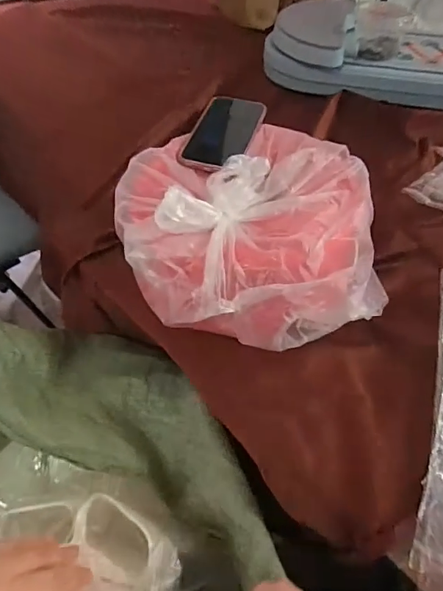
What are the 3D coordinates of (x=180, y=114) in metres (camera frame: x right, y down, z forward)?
(-0.075, -0.332, 0.808)

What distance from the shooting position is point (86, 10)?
113.7cm

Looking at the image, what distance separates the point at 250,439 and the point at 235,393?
0.170 feet

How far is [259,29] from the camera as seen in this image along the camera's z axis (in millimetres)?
1067

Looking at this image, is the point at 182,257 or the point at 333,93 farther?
the point at 333,93

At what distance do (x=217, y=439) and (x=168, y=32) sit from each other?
101.3 centimetres

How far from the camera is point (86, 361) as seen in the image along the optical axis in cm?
59.6

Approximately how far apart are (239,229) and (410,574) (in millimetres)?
337

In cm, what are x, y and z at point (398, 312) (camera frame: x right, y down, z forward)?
(21.2, 2.1, 52.7)

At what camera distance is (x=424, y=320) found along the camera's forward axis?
20.03 inches

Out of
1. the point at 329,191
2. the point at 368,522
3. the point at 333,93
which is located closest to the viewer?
the point at 368,522

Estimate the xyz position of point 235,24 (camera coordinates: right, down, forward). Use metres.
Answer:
(0.035, -0.662, 1.079)

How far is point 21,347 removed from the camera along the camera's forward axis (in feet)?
1.872

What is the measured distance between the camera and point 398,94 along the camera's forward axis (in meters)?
0.792

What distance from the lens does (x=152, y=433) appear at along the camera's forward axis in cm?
56.9

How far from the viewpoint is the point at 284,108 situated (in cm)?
91.7

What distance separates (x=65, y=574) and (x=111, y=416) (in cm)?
22.7

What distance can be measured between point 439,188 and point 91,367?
0.567m

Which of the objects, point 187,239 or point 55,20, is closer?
point 187,239

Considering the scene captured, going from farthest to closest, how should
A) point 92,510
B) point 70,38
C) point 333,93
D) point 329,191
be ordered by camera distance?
point 70,38 → point 333,93 → point 329,191 → point 92,510

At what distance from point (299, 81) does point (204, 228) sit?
0.595 m

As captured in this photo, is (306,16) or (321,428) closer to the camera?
(321,428)

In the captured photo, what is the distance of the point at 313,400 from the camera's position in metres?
0.467
